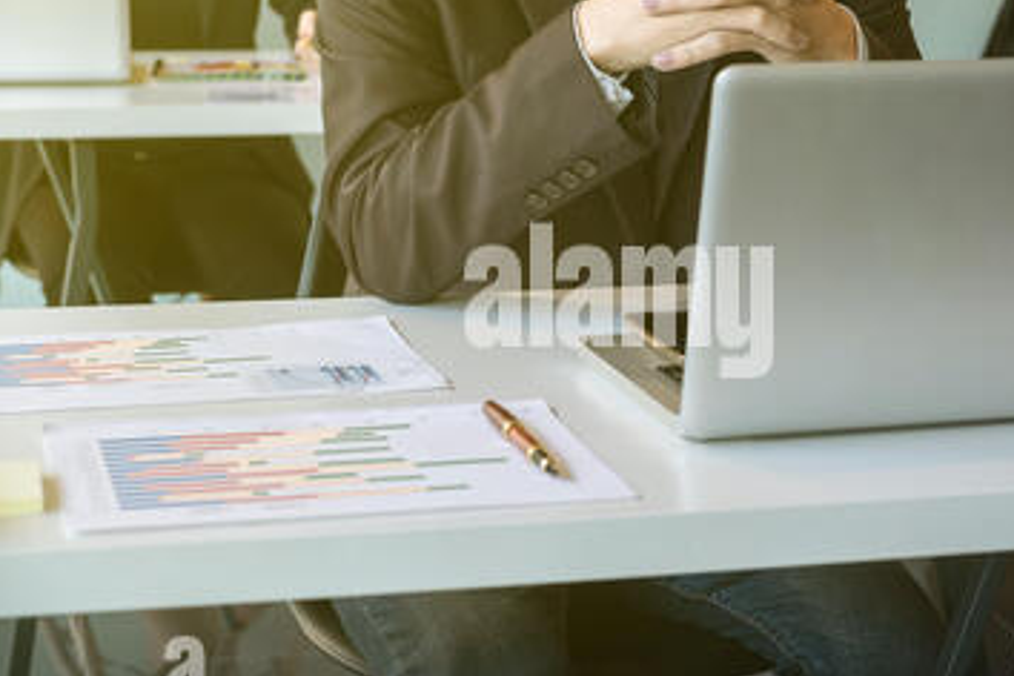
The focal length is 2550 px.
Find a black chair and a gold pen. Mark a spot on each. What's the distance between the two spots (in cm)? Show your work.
Black chair: pixel (594, 663), depth ≈ 163.2 cm
Gold pen: pixel (525, 439), depth ≈ 137.9 cm
Gap across the image ≈ 15.7 cm
Depth gap = 163.2 - 137.9 = 25.3 cm
Straight-line distance = sqrt(gap across the image^2 + depth gap^2) = sqrt(15.7^2 + 25.3^2) = 29.8 cm
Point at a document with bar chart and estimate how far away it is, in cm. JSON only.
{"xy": [310, 465], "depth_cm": 134.7}
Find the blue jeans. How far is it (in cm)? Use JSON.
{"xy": [771, 617], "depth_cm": 161.1}
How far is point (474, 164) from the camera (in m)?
1.629
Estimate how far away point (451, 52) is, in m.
1.885
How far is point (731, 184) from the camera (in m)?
1.317
